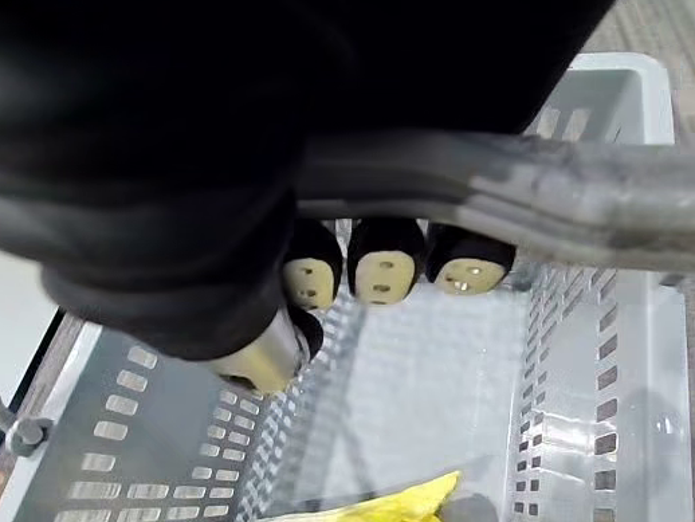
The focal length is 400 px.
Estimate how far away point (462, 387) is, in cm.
35.7
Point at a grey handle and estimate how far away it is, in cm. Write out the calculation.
Location: (629, 207)
Opposite edges: (520, 246), (527, 137)
Apparent span = sqrt((527 - 520)^2 + (246 - 137)^2) = 109 px
Physical span ≈ 1.7 cm
Distance = focal length * physical span / apparent span = 400 * 1.7 / 109 = 6.2 cm
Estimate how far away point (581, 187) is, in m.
0.061
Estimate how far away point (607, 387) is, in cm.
16.0
